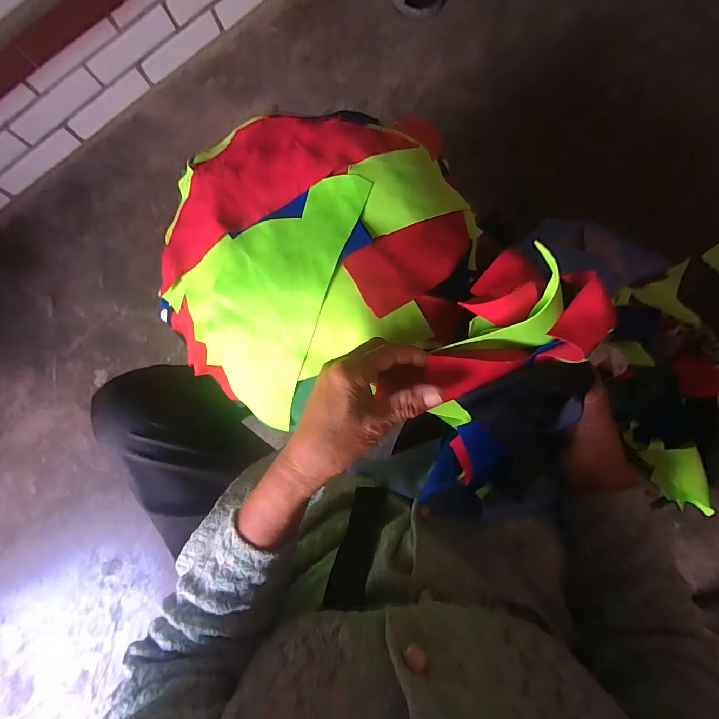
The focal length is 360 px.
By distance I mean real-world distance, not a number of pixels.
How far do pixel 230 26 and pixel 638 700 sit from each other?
140.3 cm

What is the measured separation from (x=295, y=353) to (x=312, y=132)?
0.791 ft

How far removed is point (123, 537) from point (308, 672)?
81.0cm

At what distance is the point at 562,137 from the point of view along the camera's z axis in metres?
0.871

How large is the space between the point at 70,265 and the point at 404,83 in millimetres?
941

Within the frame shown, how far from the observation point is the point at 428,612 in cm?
24.0

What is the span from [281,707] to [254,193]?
16.23 inches

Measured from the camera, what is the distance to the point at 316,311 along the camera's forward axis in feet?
1.135

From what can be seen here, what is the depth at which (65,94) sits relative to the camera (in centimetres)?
81.6

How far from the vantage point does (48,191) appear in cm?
90.3

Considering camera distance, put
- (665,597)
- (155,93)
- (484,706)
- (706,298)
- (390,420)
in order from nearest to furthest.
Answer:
(484,706), (390,420), (665,597), (706,298), (155,93)

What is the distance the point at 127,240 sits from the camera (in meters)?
0.872

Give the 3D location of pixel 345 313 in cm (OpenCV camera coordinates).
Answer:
(-1.4, -4.5, 34.4)

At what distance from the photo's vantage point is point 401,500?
344 mm

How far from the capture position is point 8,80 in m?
0.735

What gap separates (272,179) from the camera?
0.372 meters

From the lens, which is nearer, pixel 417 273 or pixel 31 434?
pixel 417 273

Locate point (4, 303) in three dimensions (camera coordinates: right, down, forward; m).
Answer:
(-0.872, -0.138, 0.877)

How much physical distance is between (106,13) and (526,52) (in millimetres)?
976

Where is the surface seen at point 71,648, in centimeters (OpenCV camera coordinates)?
(-63.5, 63.6, 78.5)

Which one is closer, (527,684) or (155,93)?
(527,684)

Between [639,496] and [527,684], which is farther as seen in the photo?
[639,496]

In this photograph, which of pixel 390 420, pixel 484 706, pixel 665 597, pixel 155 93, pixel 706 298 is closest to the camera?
pixel 484 706
